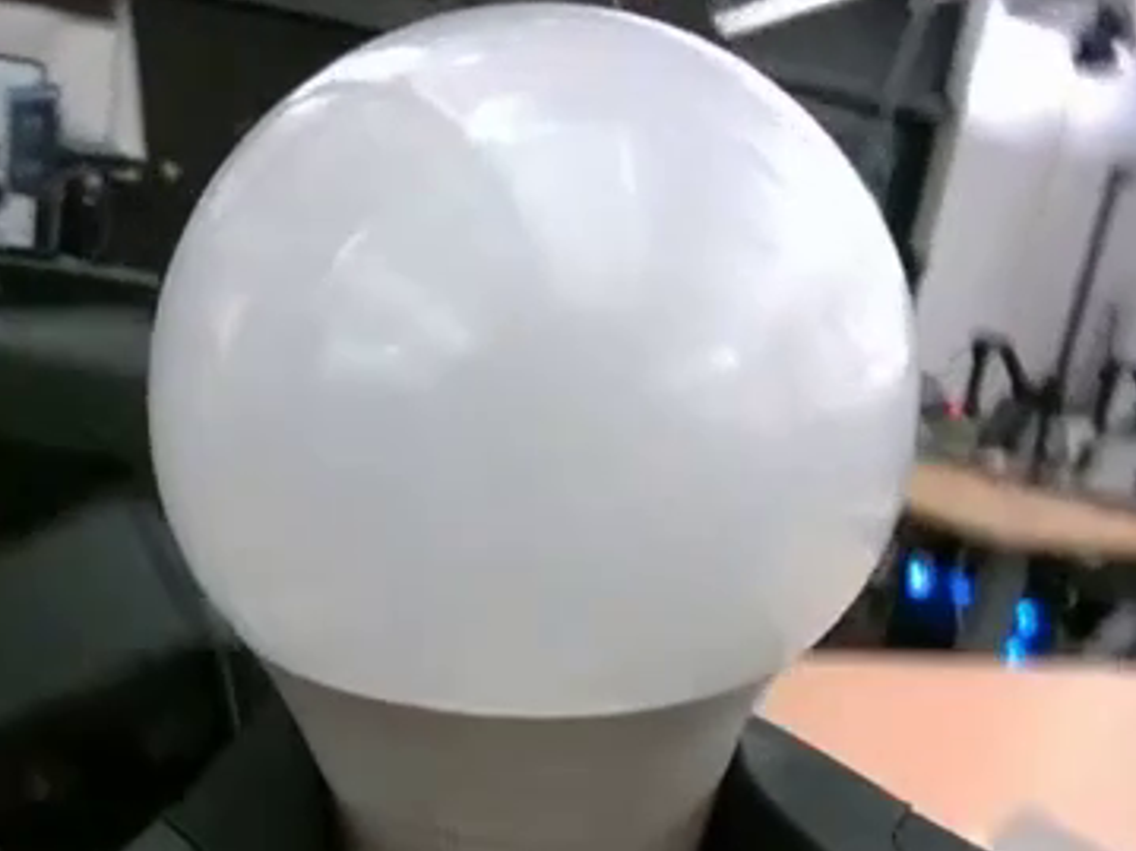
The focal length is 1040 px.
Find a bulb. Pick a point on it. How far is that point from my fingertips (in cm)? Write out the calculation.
Where the fingertips would meet: pixel (531, 727), depth ≈ 10.9 cm
Bulb: pixel (533, 387), depth ≈ 6.0 cm
Forward = object depth − fingertip depth = 6.0 − 10.9 = -4.9 cm
Right of the fingertips ≈ -0.5 cm
Down from the fingertips ≈ -2.8 cm
Total distance = √(forward² + right² + down²) = √((-4.9)² + (-0.5)² + (-2.8)²) = 5.7 cm
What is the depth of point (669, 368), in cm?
6.0
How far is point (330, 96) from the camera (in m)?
0.07
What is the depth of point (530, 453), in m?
0.06
